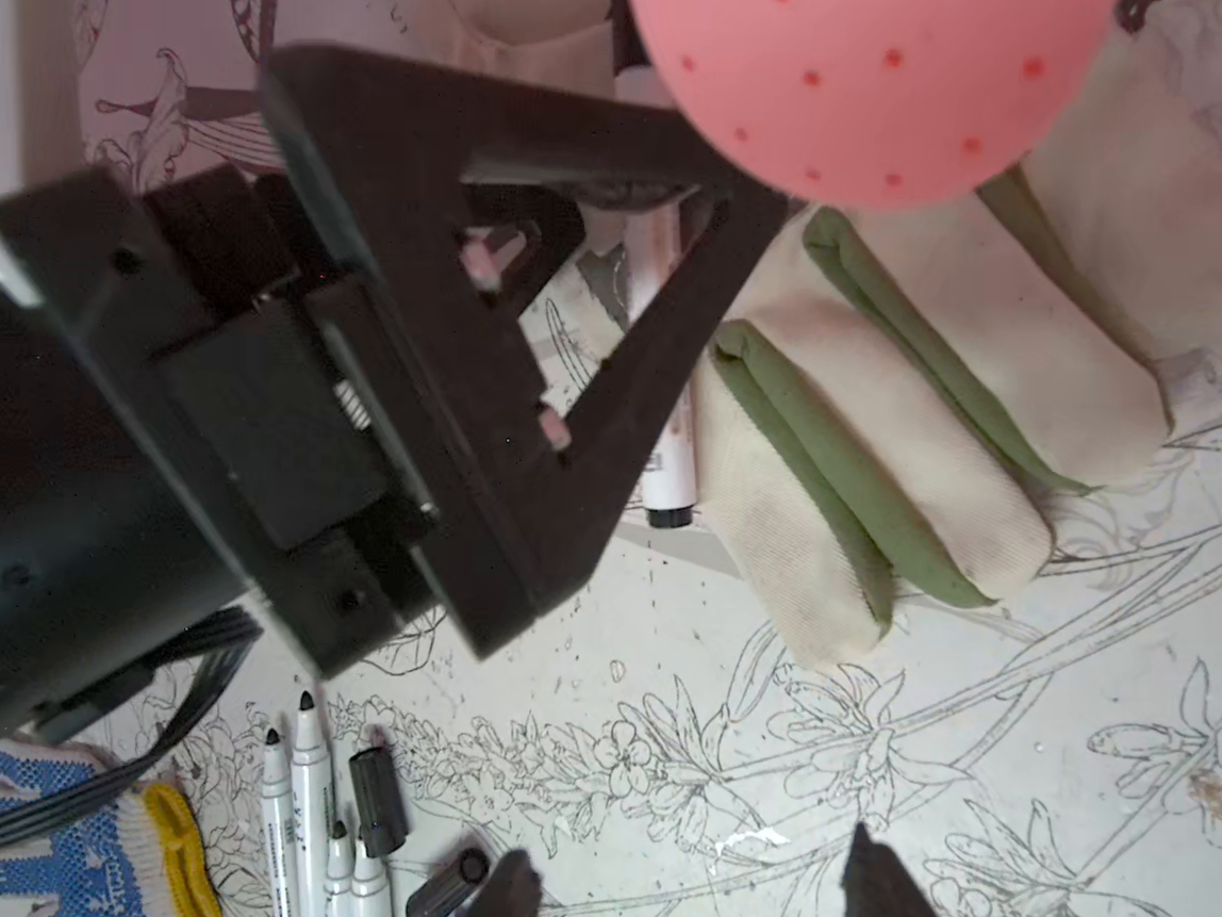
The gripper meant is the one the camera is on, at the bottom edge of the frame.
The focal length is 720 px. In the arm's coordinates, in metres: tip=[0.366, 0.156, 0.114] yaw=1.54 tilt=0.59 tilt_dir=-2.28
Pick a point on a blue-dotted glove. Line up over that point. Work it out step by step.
Blue-dotted glove: pixel (104, 912)
Spot straight below the gripper: (863, 655)
Gap right in the image: about -0.383 m
Gap up in the image: about -0.184 m
Image right, in the arm's axes = (cos(yaw), sin(yaw)) = (cos(1.54), sin(1.54)) = (0.031, 1.000)
Image up, in the arm's axes = (-sin(yaw), cos(yaw)) = (-1.000, 0.031)
Move = gap right * image right + gap up * image up = -0.383 * (0.031, 1.000) + (-0.184) * (-1.000, 0.031) = (0.172, -0.389) m
Goal = tip + move = (0.366, 0.156) + (0.172, -0.389) = (0.538, -0.233) m
Distance to move = sqrt(0.172^2 + (-0.389)^2) = 0.425 m
Lined up before the move (within 0.02 m)? 0.425 >= 0.02, so no
